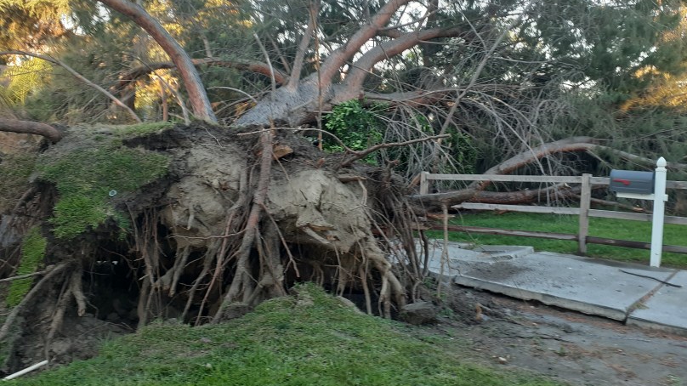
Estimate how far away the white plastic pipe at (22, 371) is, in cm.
467.6
